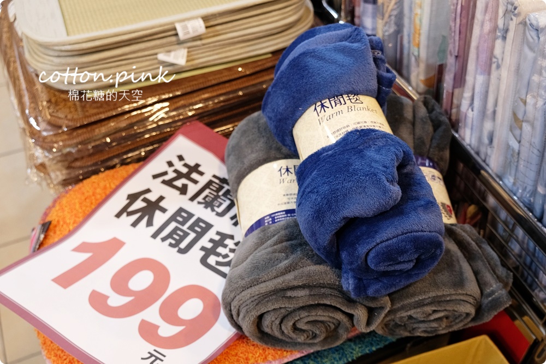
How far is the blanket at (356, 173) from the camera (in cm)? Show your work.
Endpoints: (306, 31), (394, 291)
Actual size ≈ 32.8 cm
Size in pixels = sqrt((394 - 306)^2 + (291 - 31)^2) = 274 px
Focal length ≈ 550 px
Distance from the camera = focal length * actual size / size in pixels = 550 * 32.8 / 274 = 65.8 cm
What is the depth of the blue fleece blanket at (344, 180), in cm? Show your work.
Endpoints: (306, 30), (394, 291)
Actual size ≈ 32.8 cm
Size in pixels = sqrt((394 - 306)^2 + (291 - 30)^2) = 275 px
Distance from the camera = focal length * actual size / size in pixels = 550 * 32.8 / 275 = 65.6 cm
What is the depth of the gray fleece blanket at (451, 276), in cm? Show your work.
Endpoints: (430, 97), (420, 336)
Actual size ≈ 33.7 cm
Size in pixels = sqrt((430 - 420)^2 + (336 - 97)^2) = 239 px
Distance from the camera = focal length * actual size / size in pixels = 550 * 33.7 / 239 = 77.6 cm
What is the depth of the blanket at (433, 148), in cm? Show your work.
Endpoints: (428, 96), (422, 335)
Actual size ≈ 33.7 cm
Size in pixels = sqrt((428 - 422)^2 + (335 - 96)^2) = 239 px
Distance from the camera = focal length * actual size / size in pixels = 550 * 33.7 / 239 = 77.6 cm
